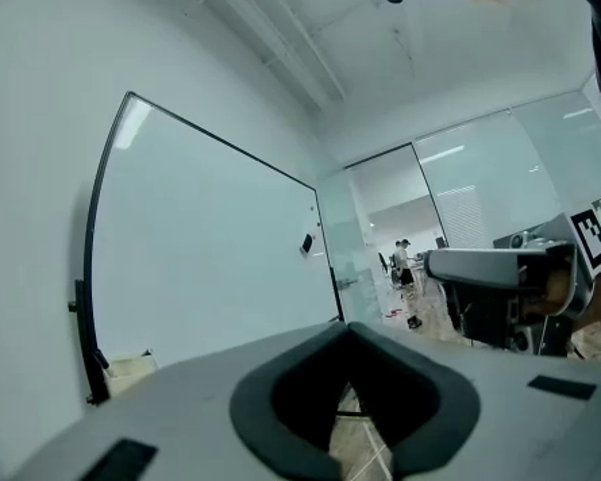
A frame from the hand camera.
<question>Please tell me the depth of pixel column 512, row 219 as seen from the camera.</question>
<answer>Approximately 1181mm.</answer>
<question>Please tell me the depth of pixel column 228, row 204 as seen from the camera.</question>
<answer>Approximately 750mm.</answer>
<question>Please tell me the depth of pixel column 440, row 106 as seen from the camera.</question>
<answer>Approximately 1564mm.</answer>
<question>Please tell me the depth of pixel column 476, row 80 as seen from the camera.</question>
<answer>Approximately 1304mm.</answer>
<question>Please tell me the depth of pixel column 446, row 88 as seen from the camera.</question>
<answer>Approximately 1516mm.</answer>
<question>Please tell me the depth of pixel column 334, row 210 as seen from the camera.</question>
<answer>Approximately 1884mm.</answer>
